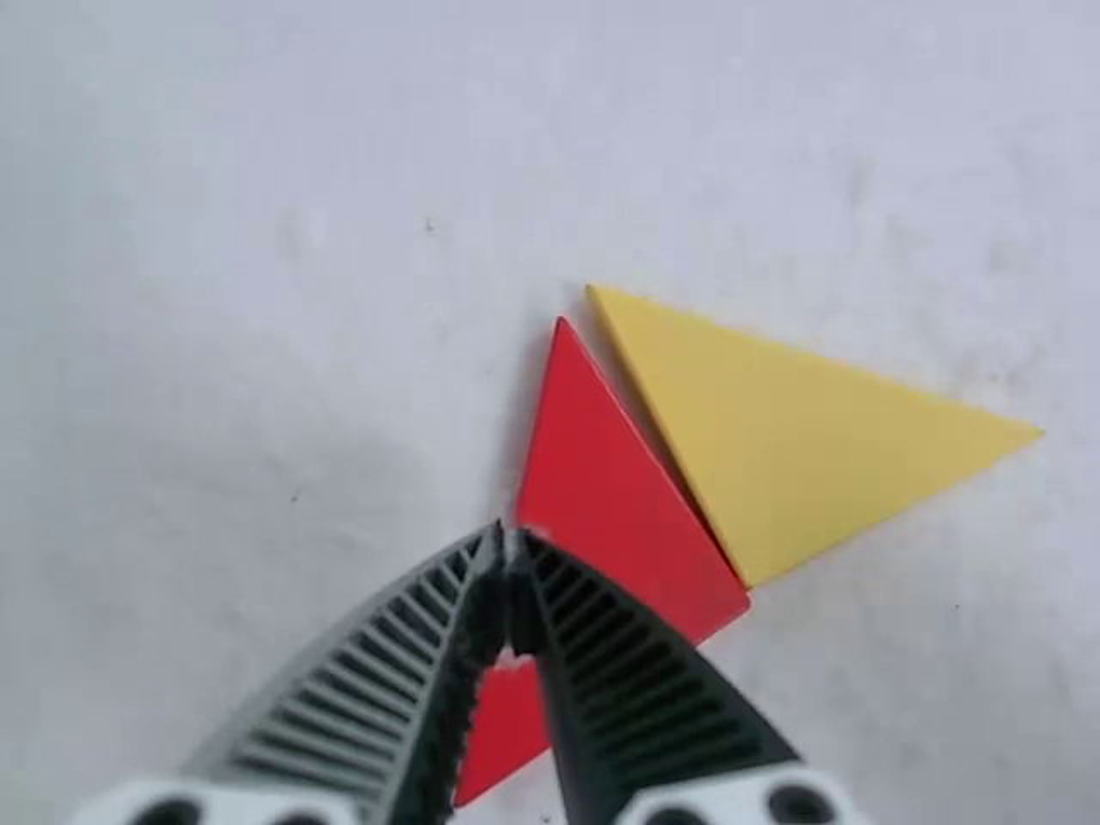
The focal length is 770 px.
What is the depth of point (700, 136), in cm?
16.5
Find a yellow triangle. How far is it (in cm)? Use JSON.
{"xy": [800, 447], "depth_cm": 15.0}
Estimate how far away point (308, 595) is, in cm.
15.4
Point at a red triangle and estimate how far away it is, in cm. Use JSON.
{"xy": [597, 494], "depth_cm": 15.0}
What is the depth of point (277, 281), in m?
0.159
